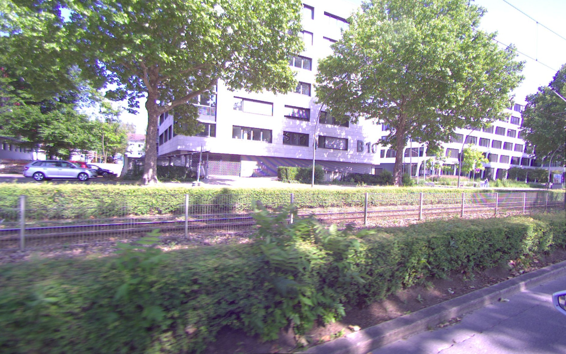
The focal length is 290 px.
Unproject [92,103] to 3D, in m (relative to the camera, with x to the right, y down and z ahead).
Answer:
(-26.97, -10.24, 40.67)

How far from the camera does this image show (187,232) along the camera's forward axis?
669 centimetres

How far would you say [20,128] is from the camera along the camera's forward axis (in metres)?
32.0

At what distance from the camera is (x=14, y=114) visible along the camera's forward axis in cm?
3102

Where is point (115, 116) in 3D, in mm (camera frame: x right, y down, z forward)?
(-26999, -9641, 46217)

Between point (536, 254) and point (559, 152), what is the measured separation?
235ft

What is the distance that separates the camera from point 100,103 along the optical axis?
138ft

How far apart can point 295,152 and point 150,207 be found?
1215 inches

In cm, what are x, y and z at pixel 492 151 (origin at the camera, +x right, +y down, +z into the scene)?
(5470, -697, 7659)

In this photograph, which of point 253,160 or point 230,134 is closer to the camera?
point 230,134

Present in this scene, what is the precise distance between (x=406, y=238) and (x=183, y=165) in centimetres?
2688

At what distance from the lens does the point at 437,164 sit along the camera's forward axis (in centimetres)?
5944

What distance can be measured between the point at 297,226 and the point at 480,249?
121 inches

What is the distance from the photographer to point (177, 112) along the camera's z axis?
2328 cm

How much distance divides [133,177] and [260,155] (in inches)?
685

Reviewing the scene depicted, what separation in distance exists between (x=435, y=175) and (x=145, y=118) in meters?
54.7

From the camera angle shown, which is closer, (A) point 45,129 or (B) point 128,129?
(A) point 45,129

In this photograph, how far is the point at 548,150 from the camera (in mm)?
59708

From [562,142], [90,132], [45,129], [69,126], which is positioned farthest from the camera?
[562,142]

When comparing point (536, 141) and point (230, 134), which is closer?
point (230, 134)

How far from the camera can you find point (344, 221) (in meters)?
8.85

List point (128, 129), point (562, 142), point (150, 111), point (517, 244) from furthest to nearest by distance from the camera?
1. point (562, 142)
2. point (128, 129)
3. point (150, 111)
4. point (517, 244)

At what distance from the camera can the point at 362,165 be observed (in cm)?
4515
